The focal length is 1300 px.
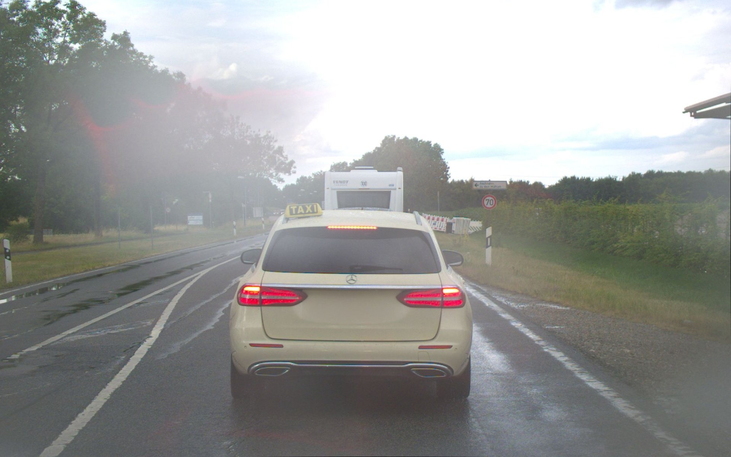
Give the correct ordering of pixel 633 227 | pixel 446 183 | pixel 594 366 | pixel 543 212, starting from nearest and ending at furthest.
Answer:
pixel 594 366
pixel 633 227
pixel 446 183
pixel 543 212

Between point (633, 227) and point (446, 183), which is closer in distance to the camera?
point (633, 227)

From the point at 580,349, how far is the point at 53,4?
5978 centimetres

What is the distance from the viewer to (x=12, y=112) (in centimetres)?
6016

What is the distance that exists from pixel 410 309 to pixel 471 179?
44.3 metres

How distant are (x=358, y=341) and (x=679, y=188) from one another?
2621cm

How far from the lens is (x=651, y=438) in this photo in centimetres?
850

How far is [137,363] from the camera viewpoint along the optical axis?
12479 mm

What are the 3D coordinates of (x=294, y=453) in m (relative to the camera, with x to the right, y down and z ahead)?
(-0.45, 1.51, 8.65)

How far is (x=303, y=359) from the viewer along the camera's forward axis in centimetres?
895

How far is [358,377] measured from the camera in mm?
8970

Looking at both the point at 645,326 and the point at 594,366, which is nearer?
the point at 594,366

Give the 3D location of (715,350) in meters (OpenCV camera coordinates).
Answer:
(3.99, 1.42, 14.74)

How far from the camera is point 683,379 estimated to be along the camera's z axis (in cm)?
1229

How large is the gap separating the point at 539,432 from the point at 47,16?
63742mm

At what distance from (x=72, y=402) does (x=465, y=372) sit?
10.5 feet

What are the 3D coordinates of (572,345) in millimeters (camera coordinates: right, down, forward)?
(2313, 1335, 14442)

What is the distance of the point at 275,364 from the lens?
8.97 metres

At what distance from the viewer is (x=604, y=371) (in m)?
12.1

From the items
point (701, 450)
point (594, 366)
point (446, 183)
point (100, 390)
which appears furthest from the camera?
point (446, 183)

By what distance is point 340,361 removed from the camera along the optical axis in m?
8.96

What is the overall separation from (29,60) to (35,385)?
147 ft

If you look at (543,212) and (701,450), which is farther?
(543,212)
